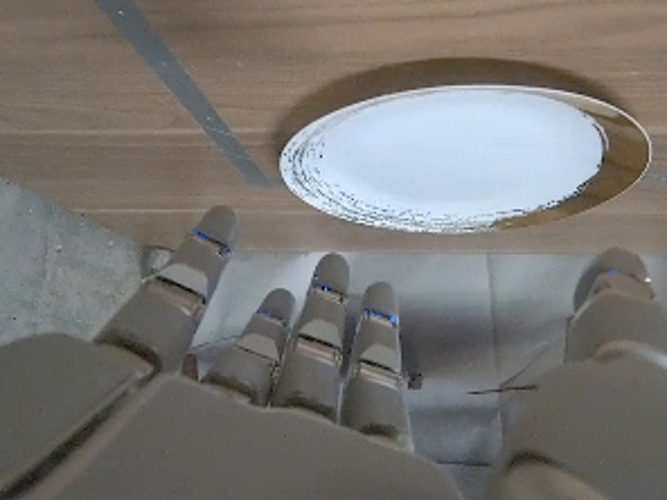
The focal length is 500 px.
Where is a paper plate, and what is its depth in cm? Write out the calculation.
Location: (460, 158)
Edge pixels: (282, 159), (647, 159)
Apparent size = 647 - 282 = 365 px
Physical size: about 25.0 cm
Depth = focal length * physical size / apparent size = 500 * 25.0 / 365 = 34.2 cm
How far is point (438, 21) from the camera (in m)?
0.235
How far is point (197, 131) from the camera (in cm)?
34.9
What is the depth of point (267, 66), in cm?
27.4
